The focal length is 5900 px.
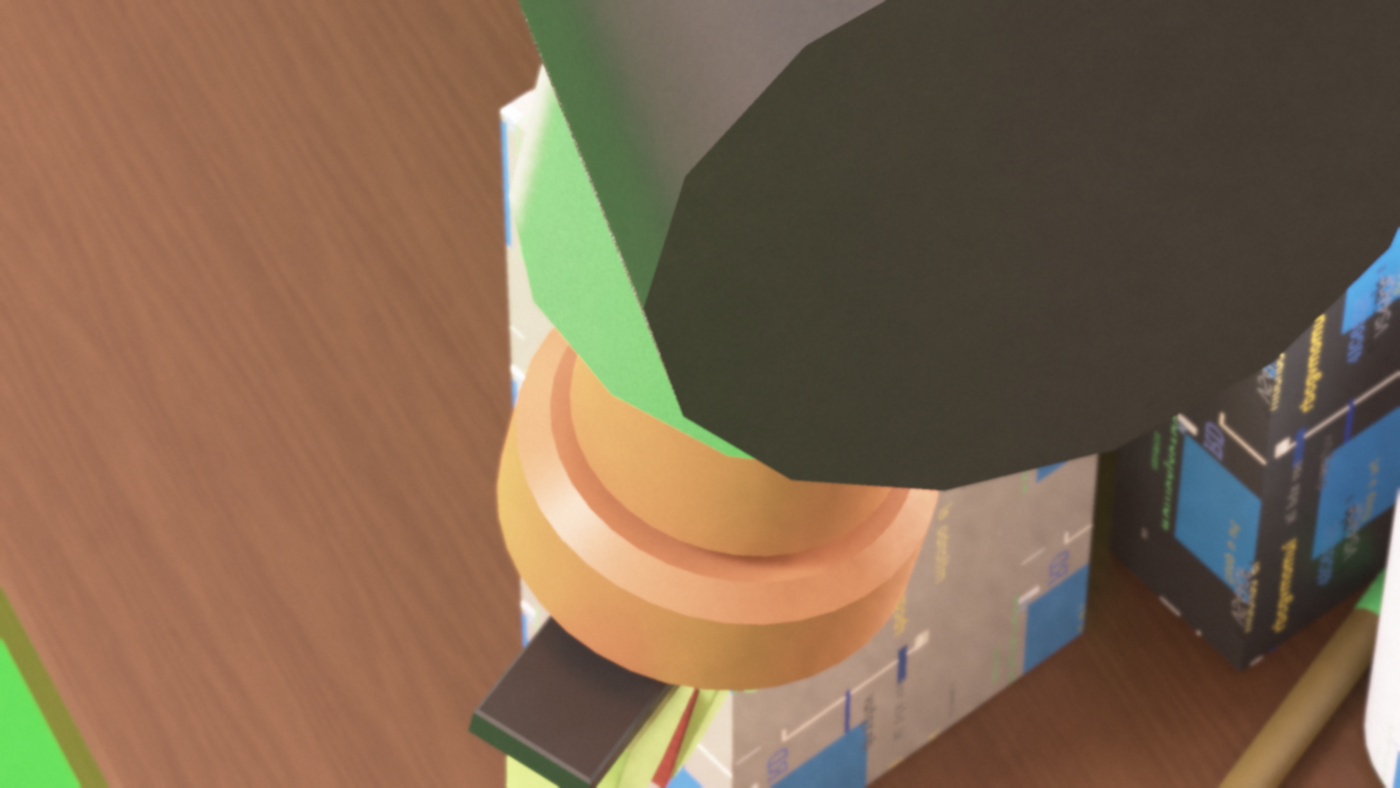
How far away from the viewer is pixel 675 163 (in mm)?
673

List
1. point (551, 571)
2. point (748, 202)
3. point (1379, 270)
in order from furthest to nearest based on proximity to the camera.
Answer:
1. point (1379, 270)
2. point (551, 571)
3. point (748, 202)

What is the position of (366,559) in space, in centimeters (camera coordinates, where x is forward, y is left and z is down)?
(120.0, 6.8, 3.4)

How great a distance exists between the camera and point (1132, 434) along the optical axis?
735 mm

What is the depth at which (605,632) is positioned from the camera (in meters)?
0.817

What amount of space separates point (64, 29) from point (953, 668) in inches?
10.53

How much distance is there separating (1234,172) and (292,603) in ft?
1.698

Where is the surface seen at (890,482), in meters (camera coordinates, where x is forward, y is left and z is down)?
(0.728, -0.024, 0.011)

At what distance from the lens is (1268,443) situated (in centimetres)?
112.3

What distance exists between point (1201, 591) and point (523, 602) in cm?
13.6

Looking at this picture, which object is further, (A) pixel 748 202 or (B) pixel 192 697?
(B) pixel 192 697

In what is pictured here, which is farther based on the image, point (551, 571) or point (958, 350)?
point (551, 571)

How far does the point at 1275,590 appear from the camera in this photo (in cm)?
116.7

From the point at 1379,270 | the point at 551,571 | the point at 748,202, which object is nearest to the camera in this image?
the point at 748,202

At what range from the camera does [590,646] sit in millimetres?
821

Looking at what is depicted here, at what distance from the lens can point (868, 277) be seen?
69.5 cm

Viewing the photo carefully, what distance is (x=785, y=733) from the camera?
3.694 feet

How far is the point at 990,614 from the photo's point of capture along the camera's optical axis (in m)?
1.154

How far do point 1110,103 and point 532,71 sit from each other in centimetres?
60.6

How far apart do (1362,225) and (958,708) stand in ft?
1.514

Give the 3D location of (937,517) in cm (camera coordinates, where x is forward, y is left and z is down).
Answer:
(111.3, -4.5, 2.3)

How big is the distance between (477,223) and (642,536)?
1.488 ft

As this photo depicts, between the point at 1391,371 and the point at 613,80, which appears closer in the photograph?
the point at 613,80
